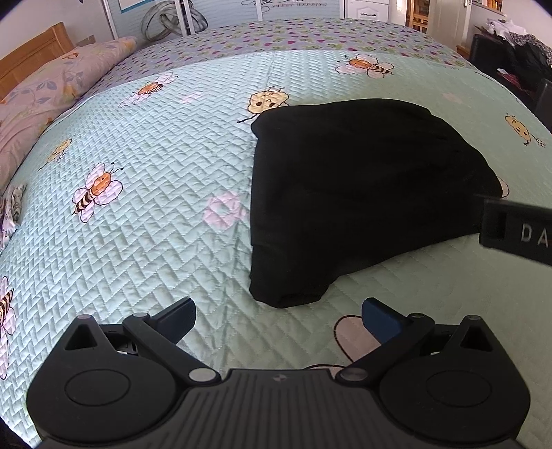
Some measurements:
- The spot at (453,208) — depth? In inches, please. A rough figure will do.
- 9 inches
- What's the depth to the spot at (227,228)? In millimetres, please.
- 276 millimetres
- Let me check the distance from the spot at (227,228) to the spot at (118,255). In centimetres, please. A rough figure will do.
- 15 centimetres
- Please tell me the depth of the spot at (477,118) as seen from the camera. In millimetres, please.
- 377 millimetres
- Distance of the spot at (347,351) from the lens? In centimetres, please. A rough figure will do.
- 20 centimetres
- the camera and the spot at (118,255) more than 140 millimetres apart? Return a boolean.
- true
